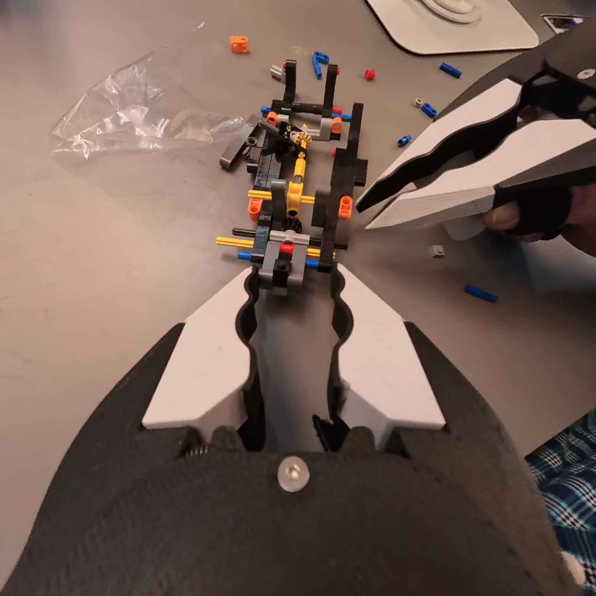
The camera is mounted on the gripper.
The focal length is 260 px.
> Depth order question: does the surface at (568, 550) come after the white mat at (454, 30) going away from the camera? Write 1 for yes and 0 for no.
0
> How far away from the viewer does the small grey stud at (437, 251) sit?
Approximately 194 mm
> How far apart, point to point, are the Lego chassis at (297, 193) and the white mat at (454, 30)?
Approximately 344 mm
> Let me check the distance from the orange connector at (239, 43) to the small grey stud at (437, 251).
Approximately 241 mm
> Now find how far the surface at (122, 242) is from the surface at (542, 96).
Approximately 246 mm
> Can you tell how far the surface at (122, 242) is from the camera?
Approximately 155 mm
